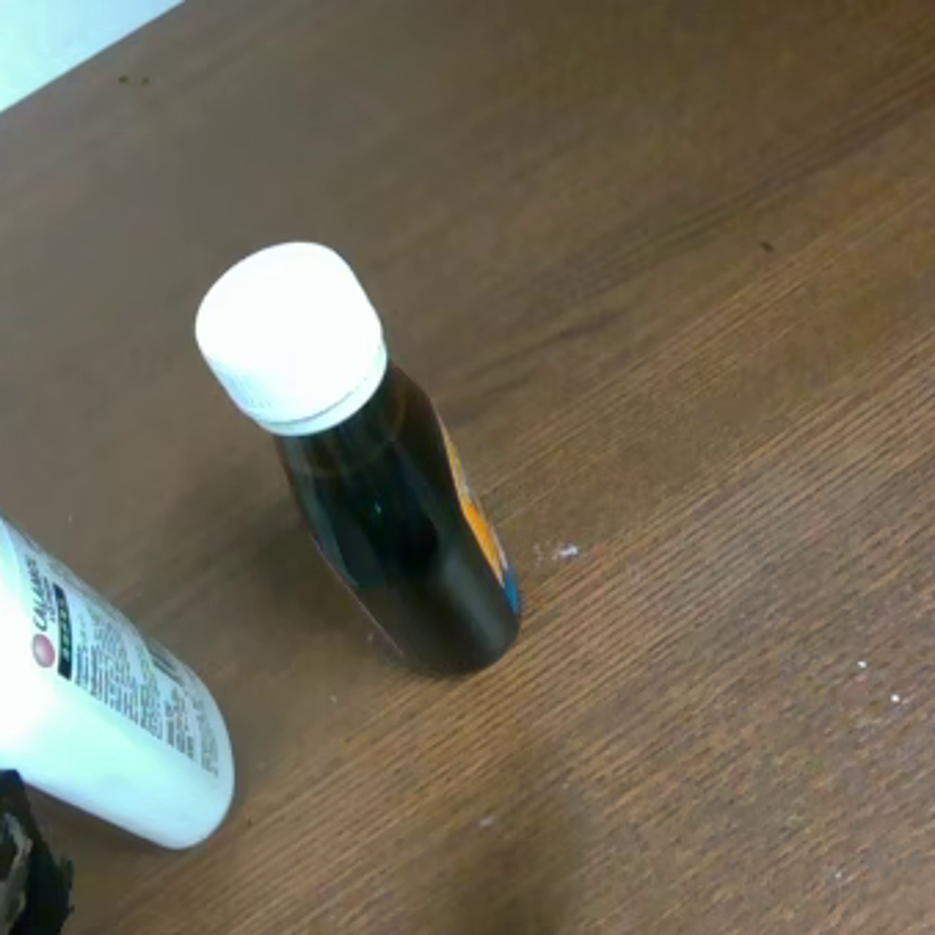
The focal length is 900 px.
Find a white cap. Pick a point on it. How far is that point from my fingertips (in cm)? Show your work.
Where the fingertips would meet: at (461, 821), depth ≈ 9.5 cm
White cap: at (290, 340), depth ≈ 15.0 cm
Forward = object depth - fingertip depth = 15.0 - 9.5 = 5.5 cm
Right of the fingertips ≈ -2.9 cm
Down from the fingertips ≈ -6.0 cm
Total distance = √(forward² + right² + down²) = √(5.5² + (-2.9)² + (-6.0)²) = 8.6 cm
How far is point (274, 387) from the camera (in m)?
0.153
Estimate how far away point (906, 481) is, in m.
0.225
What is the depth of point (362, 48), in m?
0.445
